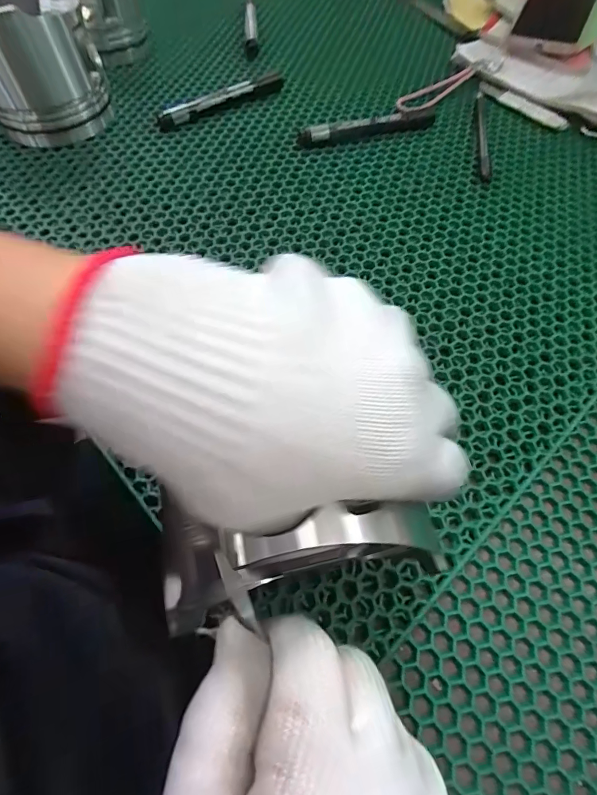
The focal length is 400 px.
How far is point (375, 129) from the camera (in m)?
0.390
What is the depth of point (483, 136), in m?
0.402
